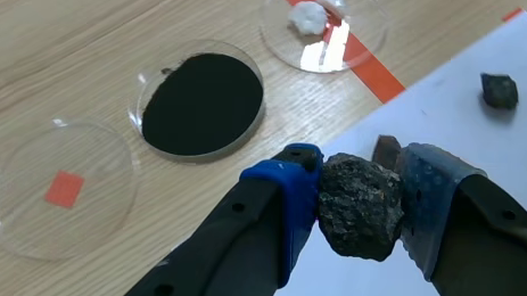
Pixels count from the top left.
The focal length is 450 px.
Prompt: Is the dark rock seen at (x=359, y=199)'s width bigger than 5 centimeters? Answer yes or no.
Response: No

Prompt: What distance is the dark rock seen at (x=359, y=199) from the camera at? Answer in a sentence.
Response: The camera is 13.0 centimeters from the dark rock seen at (x=359, y=199).

